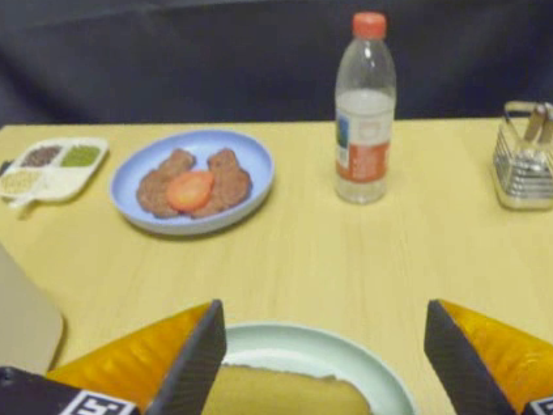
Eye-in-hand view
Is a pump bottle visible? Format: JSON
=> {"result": false}
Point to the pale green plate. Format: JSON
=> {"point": [383, 394]}
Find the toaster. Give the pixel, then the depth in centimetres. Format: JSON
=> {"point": null, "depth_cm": null}
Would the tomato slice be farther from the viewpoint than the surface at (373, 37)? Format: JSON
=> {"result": true}
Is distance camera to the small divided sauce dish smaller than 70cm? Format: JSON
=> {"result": true}
